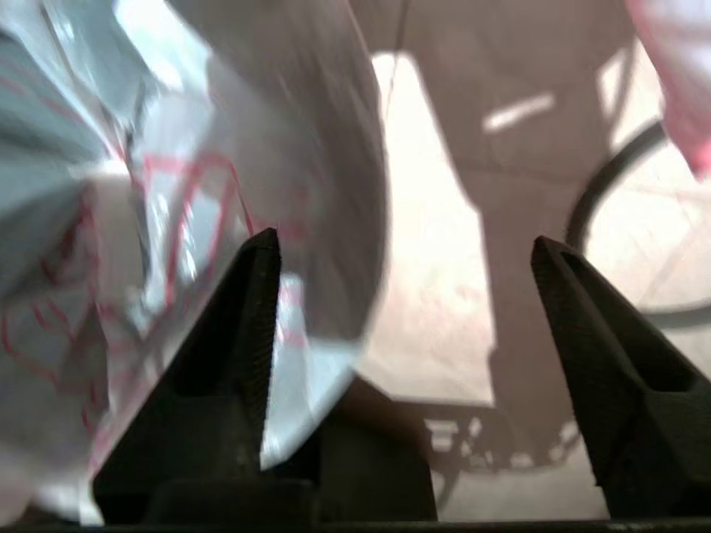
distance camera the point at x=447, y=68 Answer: 34.4 centimetres.
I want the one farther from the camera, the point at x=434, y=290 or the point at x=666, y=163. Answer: The point at x=434, y=290.
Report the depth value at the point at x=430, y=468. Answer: 66.9 centimetres.
